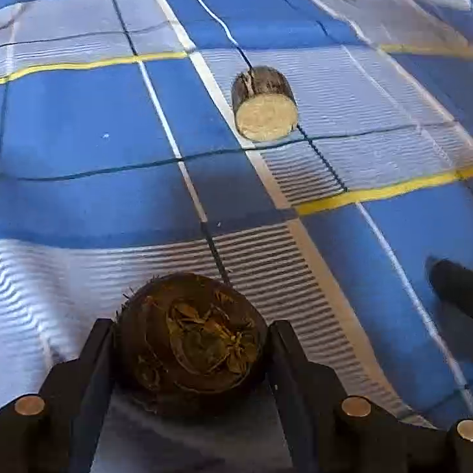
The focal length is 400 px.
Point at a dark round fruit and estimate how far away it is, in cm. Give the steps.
Position in the image: (188, 338)
Opposite edges: (115, 337), (264, 355)
Apparent span = sqrt((264 - 115)^2 + (355 - 337)^2) = 150 px
True span ≈ 4.2 cm
Depth = focal length * true span / apparent span = 400 * 4.2 / 150 = 11.2 cm
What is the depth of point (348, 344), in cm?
14.3
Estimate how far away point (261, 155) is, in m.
0.21
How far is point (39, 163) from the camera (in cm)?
19.5
